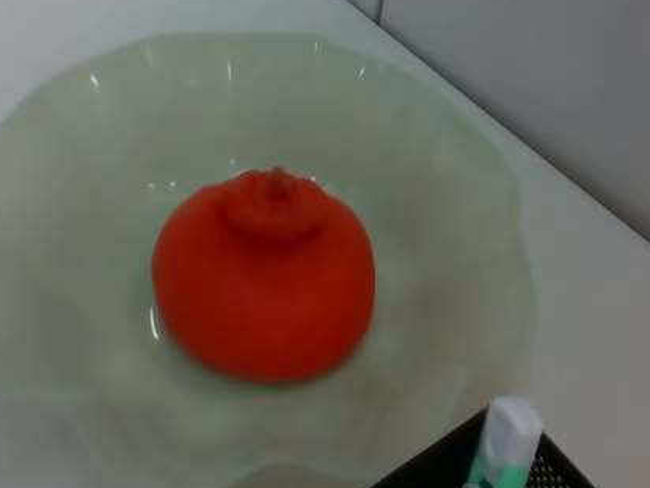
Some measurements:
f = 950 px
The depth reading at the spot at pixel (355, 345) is thirty-eight centimetres.
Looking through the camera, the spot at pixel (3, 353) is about thirty-two centimetres away.
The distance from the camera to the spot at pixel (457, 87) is fifty centimetres.
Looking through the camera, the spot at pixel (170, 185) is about forty-two centimetres away.
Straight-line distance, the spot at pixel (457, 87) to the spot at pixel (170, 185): seventeen centimetres.
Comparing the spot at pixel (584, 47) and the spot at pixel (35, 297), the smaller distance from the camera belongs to the spot at pixel (35, 297).
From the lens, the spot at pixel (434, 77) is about fifty centimetres away.
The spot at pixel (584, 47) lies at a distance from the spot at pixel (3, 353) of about twenty-seven centimetres.
